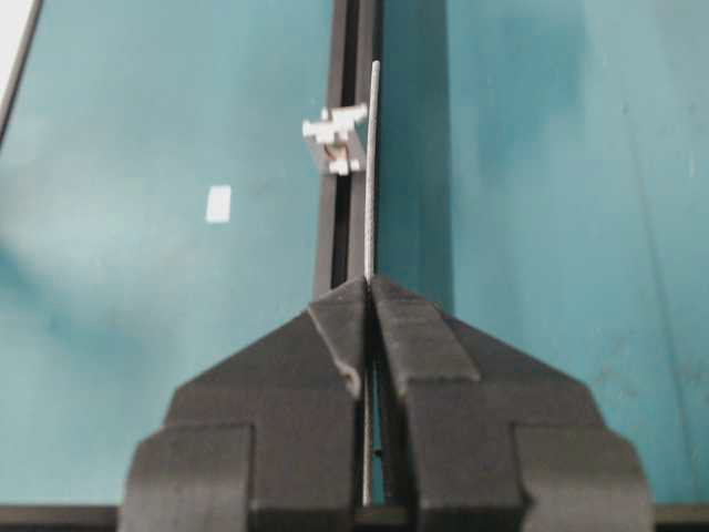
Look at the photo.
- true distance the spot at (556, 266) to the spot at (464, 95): 3.7 in
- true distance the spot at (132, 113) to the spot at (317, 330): 11.4 in
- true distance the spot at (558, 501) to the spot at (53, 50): 16.0 in
